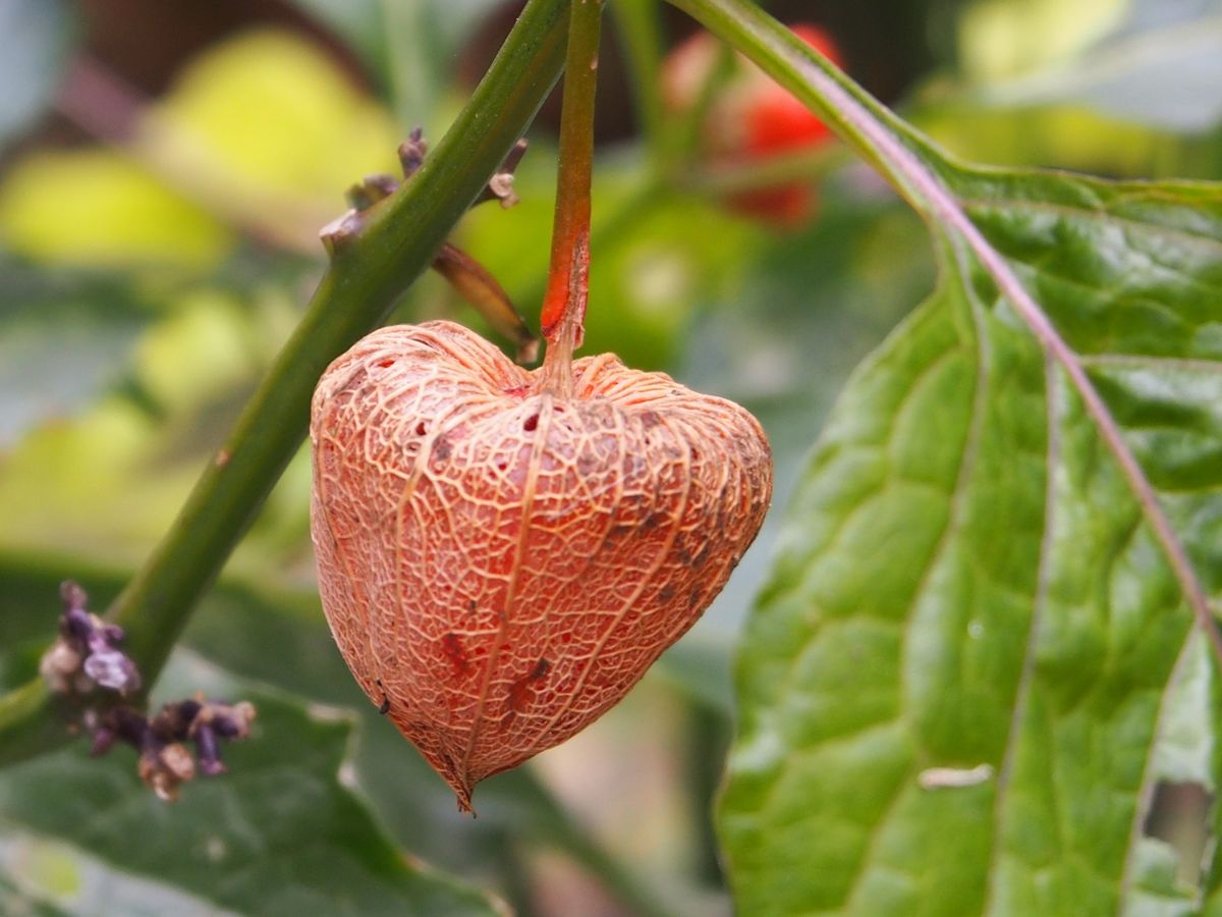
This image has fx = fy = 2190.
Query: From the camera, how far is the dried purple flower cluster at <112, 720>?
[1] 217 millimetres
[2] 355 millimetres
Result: 1
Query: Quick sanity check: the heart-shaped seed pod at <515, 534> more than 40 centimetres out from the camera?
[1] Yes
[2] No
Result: 2
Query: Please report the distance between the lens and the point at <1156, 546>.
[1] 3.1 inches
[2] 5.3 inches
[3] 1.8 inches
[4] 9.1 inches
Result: 4
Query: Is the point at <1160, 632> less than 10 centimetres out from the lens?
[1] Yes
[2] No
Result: 2
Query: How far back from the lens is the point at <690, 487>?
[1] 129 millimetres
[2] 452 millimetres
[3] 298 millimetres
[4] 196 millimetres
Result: 4
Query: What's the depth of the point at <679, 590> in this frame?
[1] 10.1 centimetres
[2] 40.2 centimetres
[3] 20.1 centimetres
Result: 3
